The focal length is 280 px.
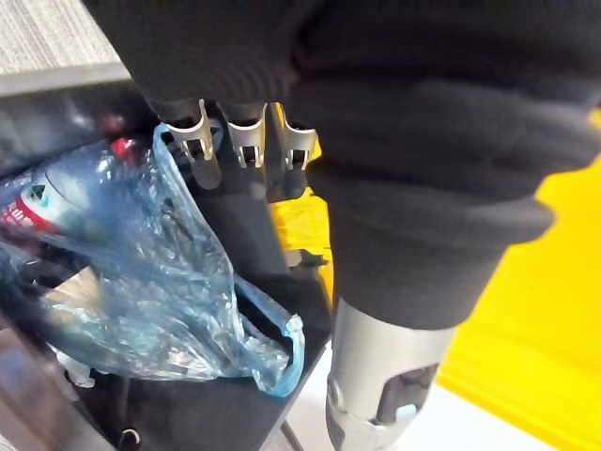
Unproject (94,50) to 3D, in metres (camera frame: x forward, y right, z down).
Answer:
(0.483, -0.362, -0.318)

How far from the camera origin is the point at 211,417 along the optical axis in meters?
0.323

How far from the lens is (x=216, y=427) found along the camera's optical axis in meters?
0.312

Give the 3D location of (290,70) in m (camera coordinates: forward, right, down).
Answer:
(0.061, -0.003, -0.036)

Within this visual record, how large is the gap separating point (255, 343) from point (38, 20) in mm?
583

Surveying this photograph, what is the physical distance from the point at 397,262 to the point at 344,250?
0.047 feet

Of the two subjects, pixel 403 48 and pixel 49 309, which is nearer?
pixel 403 48

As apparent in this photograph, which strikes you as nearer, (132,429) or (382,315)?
(382,315)

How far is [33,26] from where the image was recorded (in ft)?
1.369

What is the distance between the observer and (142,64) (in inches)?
2.83

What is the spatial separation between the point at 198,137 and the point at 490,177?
0.136m

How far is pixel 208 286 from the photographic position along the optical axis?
11.91 inches

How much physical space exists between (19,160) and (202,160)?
0.246 metres

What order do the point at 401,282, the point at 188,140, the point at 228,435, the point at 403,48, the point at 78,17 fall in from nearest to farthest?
1. the point at 403,48
2. the point at 401,282
3. the point at 188,140
4. the point at 228,435
5. the point at 78,17

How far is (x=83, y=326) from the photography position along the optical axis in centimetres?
33.4

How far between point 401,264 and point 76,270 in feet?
1.337

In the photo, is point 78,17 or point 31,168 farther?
point 78,17

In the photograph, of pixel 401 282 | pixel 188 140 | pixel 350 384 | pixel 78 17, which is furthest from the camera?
pixel 78 17

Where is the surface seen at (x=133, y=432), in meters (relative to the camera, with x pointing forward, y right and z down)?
(0.324, -0.196, 0.226)

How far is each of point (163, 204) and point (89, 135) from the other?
9.4cm

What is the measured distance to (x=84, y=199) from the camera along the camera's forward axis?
0.325m

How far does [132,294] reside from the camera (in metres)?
0.337

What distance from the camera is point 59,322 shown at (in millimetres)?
327
